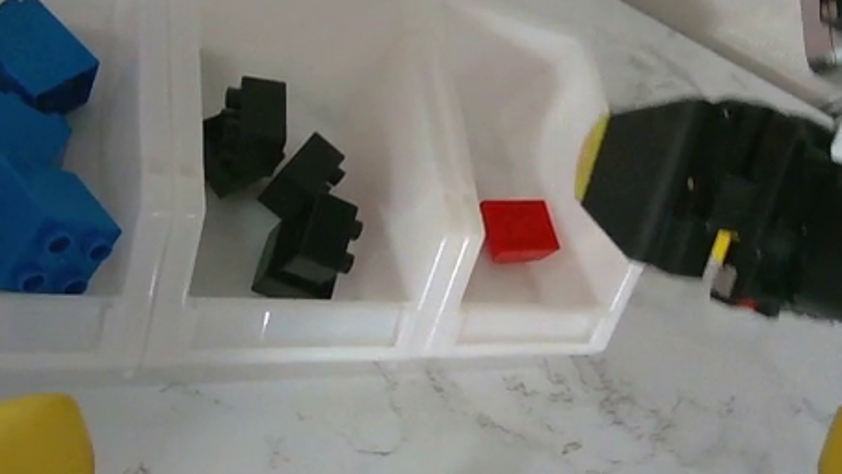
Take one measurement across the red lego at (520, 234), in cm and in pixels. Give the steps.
Actual span ≈ 3.6 cm
Endpoints: (520, 199), (520, 263)
Span in the image = 263 − 199 = 64 px
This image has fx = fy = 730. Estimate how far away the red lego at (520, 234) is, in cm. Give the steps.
Depth = focal length × actual span / span in the image = 730 × 3.6 / 64 = 41.1 cm
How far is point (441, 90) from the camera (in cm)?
34.2
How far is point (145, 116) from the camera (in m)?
0.254
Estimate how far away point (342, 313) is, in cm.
30.2
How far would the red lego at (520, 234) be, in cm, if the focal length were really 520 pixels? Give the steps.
Depth = focal length × actual span / span in the image = 520 × 3.6 / 64 = 29.2 cm
